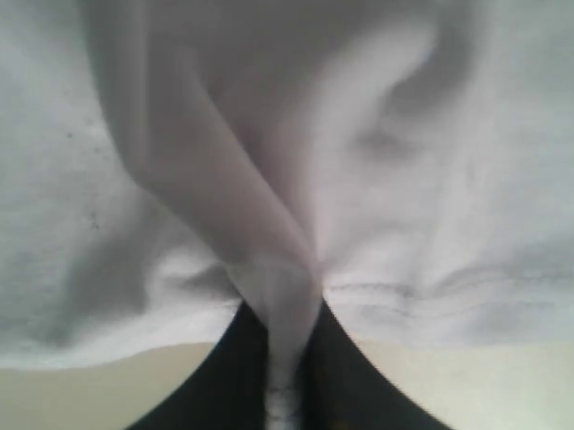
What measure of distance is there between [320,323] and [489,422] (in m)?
0.086

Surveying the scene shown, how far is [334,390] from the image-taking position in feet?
0.246

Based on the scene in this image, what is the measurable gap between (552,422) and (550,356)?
2.6 cm

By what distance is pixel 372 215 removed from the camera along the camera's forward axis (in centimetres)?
11.2

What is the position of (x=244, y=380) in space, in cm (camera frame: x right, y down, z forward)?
(-0.7, 2.7, 7.7)

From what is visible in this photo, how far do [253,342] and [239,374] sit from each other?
0.011 meters

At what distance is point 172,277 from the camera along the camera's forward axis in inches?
4.71

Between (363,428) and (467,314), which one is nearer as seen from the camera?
(363,428)

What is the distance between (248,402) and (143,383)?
0.344ft

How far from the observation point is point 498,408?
0.146 metres

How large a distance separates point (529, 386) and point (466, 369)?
0.019 m

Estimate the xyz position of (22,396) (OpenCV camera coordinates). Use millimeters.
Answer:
(-99, 68, 177)

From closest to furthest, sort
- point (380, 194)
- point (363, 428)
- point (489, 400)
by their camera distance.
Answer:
point (363, 428)
point (380, 194)
point (489, 400)

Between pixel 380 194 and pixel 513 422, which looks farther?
pixel 513 422

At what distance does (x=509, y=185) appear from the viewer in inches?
4.38

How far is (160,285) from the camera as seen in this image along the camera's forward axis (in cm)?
12.0

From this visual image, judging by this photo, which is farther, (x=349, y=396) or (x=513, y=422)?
(x=513, y=422)

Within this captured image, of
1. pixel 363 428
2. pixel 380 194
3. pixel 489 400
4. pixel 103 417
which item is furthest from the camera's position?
pixel 103 417

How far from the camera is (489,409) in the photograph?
0.146 m

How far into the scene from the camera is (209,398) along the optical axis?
0.072 metres

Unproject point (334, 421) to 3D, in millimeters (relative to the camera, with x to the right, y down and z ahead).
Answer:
(7, 29, 66)

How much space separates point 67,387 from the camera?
17.0 centimetres

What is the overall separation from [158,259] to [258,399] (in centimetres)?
5.6
